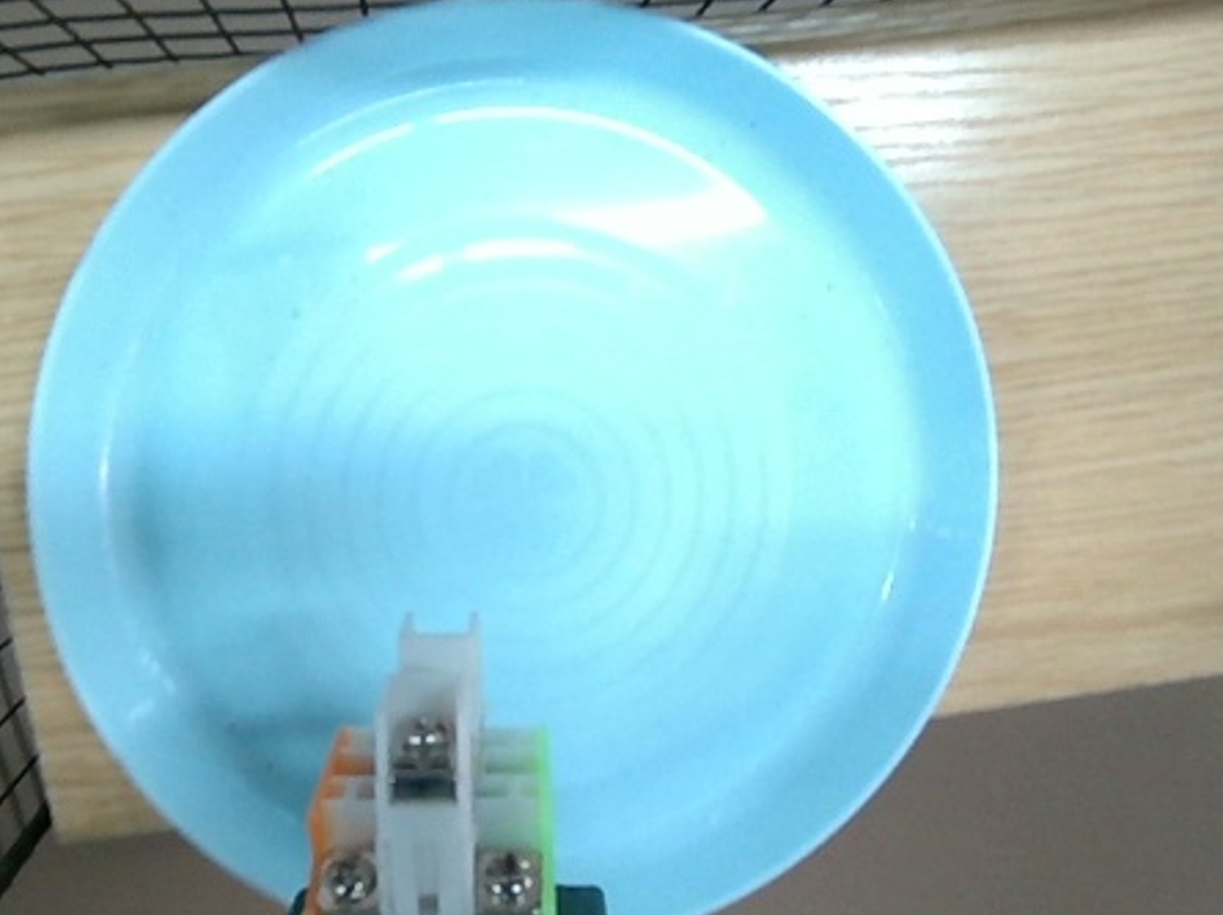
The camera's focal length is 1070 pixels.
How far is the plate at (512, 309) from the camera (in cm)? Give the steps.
Physical size: about 19.0 cm
Opposite edges: (38, 401), (993, 516)
Size in the image = sqrt((993 - 38)^2 + (516 - 401)^2) = 962 px
Distance from the camera = focal length * physical size / size in the image = 1070 * 19.0 / 962 = 21.1 cm
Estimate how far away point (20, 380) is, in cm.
21.8
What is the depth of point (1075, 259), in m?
0.249
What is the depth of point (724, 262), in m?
0.218
